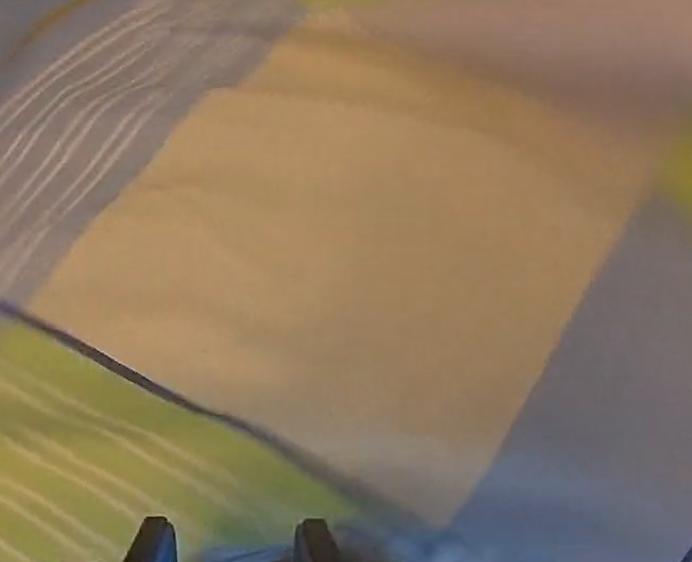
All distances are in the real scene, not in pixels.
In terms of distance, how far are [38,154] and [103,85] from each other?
0.03 meters

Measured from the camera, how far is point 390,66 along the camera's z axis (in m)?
0.28

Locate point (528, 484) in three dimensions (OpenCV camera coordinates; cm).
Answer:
(5.5, 5.9, 22.7)

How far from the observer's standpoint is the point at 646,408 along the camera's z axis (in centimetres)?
24.0

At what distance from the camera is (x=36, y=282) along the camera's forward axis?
23.2 centimetres

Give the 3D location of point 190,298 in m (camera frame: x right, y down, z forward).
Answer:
(-0.047, 0.005, 0.236)

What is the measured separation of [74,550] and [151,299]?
0.258 feet

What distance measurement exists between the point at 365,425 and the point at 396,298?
0.135ft

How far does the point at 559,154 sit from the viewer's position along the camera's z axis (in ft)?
0.88

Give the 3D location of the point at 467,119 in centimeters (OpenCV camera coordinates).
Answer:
(4.3, -5.6, 27.1)

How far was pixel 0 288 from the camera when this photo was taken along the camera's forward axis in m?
0.23

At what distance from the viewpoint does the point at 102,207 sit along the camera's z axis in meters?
0.24

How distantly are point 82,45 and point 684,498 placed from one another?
0.26m

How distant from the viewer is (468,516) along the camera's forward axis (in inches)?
8.71

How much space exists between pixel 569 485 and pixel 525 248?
0.253 feet

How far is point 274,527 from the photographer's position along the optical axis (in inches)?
8.35

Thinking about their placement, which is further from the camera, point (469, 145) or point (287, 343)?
point (469, 145)

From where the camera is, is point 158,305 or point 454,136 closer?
point 158,305

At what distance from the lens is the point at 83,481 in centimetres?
21.0

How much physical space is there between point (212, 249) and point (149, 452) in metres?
0.07
